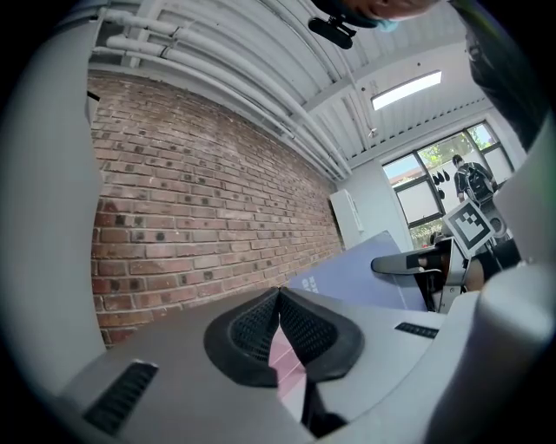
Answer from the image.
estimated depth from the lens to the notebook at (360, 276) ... 19 cm
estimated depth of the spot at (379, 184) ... 236 cm
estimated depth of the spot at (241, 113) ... 108 cm
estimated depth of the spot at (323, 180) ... 227 cm
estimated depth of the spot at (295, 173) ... 147 cm
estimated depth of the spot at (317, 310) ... 7 cm
